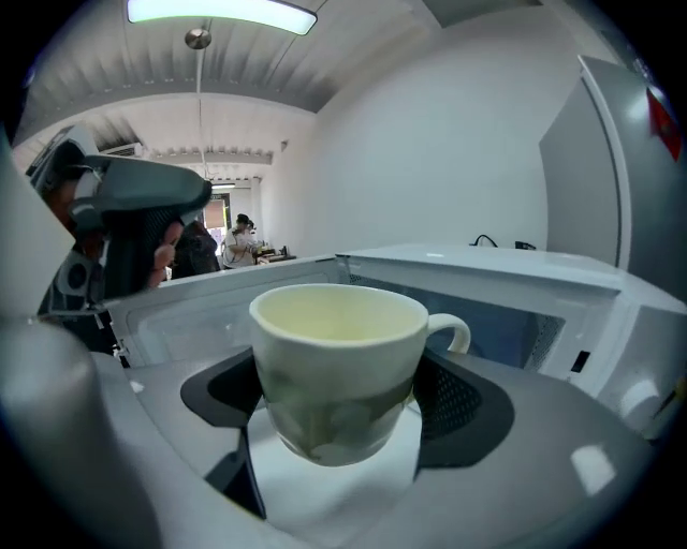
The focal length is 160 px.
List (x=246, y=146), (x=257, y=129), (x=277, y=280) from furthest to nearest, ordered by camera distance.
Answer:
(x=246, y=146), (x=257, y=129), (x=277, y=280)

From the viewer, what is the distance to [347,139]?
135.0 cm

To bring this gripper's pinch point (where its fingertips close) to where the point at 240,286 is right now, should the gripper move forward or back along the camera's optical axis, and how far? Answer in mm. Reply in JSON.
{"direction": "forward", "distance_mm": 85}

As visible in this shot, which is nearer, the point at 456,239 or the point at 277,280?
the point at 277,280

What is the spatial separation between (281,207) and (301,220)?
909mm

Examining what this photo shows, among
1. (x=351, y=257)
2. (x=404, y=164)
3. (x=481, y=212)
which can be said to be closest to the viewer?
(x=351, y=257)

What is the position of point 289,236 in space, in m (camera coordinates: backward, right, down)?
(-2.805, -0.960, -0.579)

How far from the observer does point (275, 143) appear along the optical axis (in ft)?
8.054

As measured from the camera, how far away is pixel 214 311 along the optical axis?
17.7cm

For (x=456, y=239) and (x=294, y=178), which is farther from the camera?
(x=294, y=178)

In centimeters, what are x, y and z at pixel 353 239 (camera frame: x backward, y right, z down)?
(-156.1, 10.6, -28.3)

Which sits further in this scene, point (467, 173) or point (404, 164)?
point (404, 164)

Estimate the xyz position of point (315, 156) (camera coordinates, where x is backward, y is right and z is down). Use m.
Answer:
(-1.801, -0.351, -1.429)

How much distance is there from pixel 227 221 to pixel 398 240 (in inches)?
184.88

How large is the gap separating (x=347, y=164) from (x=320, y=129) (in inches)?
31.23

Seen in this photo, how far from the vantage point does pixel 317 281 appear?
25.2 cm

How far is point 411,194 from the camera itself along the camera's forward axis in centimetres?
102.1

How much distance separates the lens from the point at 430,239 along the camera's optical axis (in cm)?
98.1

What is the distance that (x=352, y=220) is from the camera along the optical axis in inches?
59.84

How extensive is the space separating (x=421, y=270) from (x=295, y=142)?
291.8 cm

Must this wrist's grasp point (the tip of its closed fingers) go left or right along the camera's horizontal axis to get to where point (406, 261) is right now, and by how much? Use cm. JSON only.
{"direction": "right", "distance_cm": 8.1}

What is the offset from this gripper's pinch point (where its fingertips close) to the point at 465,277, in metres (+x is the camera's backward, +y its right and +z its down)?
(-0.025, 0.122, -0.045)

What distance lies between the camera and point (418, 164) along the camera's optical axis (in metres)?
0.926

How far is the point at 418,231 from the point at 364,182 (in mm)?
653

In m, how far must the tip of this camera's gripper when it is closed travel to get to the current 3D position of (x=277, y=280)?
0.144

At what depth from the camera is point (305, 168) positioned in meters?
2.028

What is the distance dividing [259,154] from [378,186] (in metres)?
3.068
